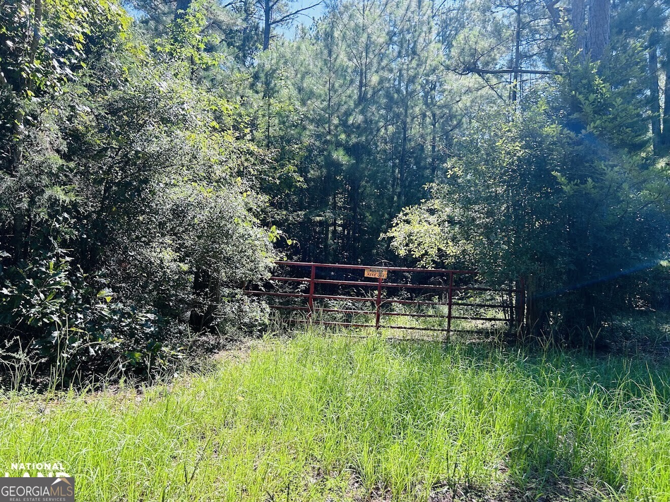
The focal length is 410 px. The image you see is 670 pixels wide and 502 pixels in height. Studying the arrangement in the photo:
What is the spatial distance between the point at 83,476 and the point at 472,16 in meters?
15.8

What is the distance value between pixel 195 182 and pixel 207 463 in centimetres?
467

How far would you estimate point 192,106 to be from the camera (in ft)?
19.7

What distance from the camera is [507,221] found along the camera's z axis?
6125 millimetres

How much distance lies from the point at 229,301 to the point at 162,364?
2214 mm

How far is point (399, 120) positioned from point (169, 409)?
39.3 ft

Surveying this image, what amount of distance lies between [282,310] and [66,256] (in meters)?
5.12

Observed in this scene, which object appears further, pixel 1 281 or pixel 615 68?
pixel 615 68

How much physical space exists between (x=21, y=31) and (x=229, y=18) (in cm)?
1296

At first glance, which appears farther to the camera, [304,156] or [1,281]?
[304,156]

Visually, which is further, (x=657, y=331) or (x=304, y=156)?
(x=304, y=156)

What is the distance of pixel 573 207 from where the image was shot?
593cm

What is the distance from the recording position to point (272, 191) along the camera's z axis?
12.1 metres

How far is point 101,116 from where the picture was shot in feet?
16.6

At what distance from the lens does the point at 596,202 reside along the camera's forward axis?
583cm

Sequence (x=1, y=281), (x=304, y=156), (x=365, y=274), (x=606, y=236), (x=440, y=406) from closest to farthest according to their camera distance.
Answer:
(x=440, y=406), (x=1, y=281), (x=606, y=236), (x=365, y=274), (x=304, y=156)

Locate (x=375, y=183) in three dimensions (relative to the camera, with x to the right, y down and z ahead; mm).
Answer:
(1272, -2142, 12945)

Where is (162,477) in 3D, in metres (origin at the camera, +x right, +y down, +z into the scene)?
(-0.98, 1.29, 2.32)

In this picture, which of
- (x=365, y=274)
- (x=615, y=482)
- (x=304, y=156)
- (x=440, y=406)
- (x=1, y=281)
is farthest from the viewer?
(x=304, y=156)

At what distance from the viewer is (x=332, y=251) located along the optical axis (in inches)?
517

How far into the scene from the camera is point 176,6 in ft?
48.4

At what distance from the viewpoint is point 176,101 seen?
18.2 ft

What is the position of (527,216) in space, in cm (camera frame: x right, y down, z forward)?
(290, -52, 613)
